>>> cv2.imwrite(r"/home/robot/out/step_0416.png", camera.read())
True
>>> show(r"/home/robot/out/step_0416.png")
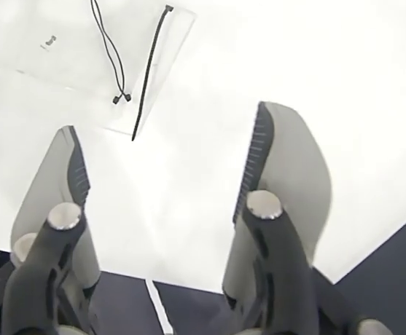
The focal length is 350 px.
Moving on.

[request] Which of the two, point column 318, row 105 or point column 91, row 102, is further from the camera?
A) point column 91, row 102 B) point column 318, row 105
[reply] B)
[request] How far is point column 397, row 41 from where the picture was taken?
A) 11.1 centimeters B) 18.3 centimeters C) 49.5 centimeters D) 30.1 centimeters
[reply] D)
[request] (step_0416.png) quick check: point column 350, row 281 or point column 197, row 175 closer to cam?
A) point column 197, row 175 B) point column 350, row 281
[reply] A)
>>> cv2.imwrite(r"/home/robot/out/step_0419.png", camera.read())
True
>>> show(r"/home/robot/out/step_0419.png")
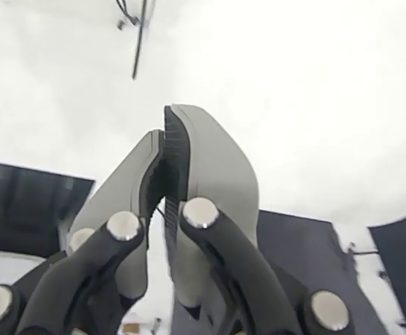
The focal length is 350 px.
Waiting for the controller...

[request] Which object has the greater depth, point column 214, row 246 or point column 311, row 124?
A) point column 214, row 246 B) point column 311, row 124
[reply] B)
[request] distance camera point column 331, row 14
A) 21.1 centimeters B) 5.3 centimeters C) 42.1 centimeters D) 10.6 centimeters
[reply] A)
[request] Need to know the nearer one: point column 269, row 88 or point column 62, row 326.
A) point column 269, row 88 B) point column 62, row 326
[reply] B)
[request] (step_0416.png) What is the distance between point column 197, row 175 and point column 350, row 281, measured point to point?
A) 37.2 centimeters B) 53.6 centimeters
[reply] A)
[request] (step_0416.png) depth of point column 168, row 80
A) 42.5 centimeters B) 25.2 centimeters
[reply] B)
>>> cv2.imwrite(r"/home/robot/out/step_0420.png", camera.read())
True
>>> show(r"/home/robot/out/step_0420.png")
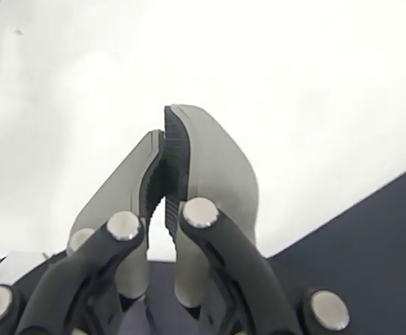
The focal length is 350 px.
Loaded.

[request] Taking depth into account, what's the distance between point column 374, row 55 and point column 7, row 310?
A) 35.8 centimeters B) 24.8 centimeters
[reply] B)
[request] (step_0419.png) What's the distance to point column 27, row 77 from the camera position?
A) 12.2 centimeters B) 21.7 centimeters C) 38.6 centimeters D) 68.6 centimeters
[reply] B)
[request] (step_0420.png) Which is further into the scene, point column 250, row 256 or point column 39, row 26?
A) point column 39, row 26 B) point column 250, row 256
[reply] A)
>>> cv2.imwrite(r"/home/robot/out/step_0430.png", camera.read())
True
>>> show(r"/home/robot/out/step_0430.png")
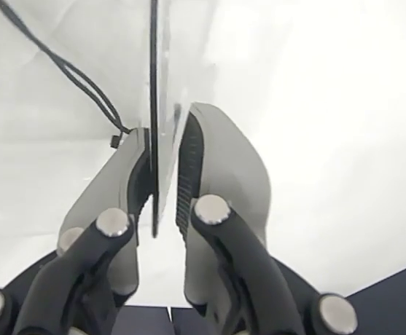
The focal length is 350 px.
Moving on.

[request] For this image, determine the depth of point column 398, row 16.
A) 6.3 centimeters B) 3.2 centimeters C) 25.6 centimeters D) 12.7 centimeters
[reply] D)
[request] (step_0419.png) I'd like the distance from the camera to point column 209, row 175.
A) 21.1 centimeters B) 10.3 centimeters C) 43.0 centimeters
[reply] B)
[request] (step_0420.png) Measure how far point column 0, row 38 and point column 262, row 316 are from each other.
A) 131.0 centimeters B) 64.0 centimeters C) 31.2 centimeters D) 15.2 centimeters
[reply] D)
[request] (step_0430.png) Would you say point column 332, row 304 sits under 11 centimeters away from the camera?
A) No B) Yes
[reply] B)
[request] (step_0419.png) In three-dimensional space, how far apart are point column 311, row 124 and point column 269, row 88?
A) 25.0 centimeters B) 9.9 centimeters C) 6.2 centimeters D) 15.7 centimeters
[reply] C)
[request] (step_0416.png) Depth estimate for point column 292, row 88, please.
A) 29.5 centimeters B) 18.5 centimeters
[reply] A)
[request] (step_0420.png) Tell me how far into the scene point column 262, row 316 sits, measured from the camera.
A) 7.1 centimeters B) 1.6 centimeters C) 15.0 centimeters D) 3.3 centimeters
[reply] A)
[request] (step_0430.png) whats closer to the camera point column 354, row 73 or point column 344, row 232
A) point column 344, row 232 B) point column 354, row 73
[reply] B)
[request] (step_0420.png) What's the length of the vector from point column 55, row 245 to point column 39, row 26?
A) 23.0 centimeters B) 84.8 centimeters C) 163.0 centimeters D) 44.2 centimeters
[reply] A)
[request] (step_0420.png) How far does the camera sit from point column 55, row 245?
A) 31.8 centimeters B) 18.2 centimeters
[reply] A)
